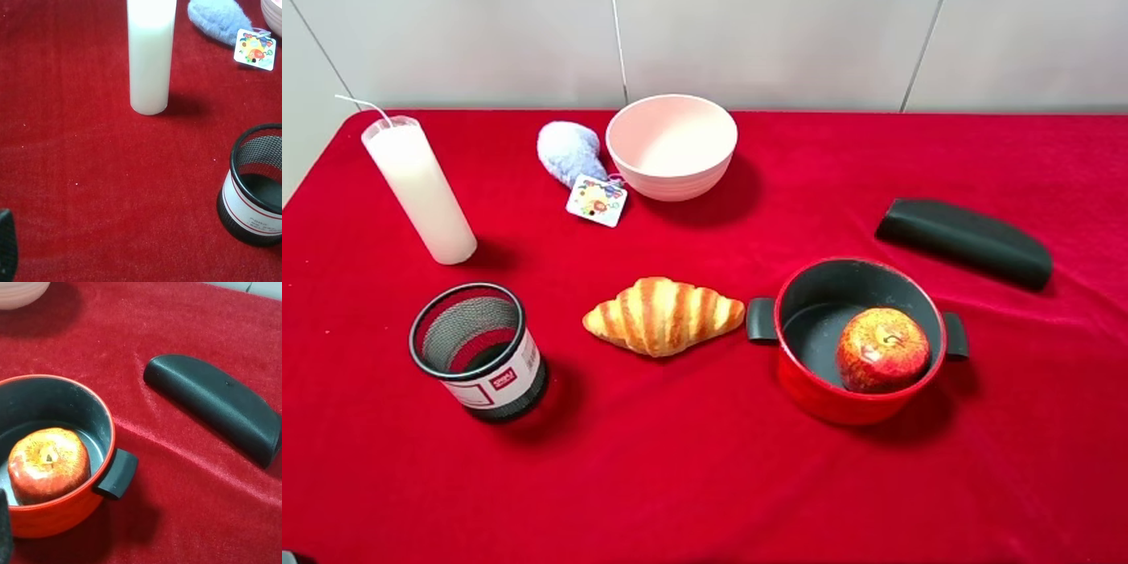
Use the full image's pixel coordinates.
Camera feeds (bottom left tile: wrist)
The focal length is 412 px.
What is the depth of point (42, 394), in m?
0.431
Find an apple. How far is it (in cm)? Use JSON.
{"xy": [48, 463], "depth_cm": 34.8}
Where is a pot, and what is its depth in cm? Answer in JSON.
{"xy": [61, 513], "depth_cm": 34.5}
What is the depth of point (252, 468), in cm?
43.9
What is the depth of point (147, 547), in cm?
37.8
